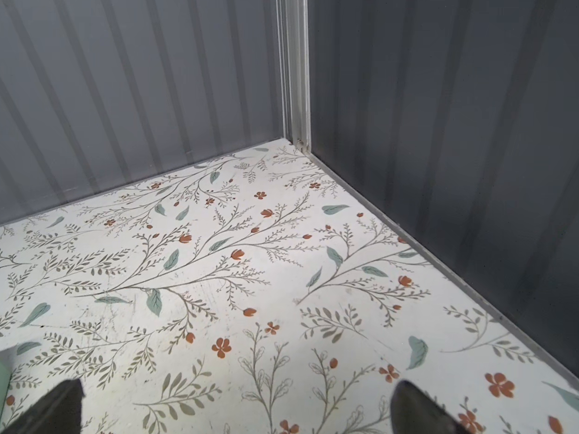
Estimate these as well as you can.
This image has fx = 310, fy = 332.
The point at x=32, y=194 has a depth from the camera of 43.3 cm.
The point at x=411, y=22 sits 33.2 cm from the camera.
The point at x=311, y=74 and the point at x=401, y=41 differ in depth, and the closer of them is the point at x=401, y=41.
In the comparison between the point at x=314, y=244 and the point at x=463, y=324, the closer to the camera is the point at x=463, y=324.
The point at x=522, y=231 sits 29.6 cm from the camera.
